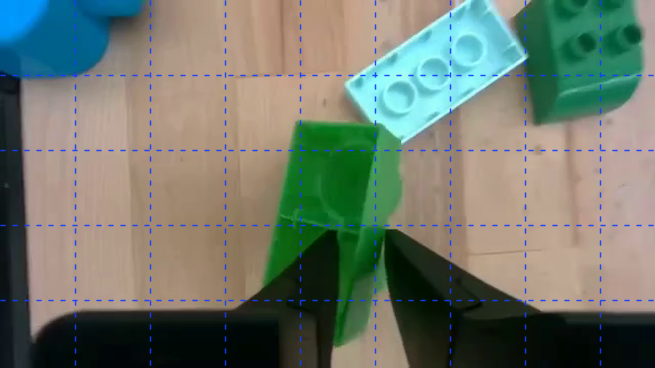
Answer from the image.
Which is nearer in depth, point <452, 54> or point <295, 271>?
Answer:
point <295, 271>
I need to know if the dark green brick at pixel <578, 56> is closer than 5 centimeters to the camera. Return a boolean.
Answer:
False
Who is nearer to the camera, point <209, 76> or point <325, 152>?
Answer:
point <325, 152>
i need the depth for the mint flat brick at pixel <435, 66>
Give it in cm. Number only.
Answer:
12.7
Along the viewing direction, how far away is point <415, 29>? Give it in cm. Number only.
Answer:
13.9
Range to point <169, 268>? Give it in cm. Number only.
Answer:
13.8
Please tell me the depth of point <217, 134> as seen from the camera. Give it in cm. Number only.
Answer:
13.9
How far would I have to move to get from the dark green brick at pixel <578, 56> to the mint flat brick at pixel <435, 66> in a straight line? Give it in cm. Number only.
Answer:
4.9
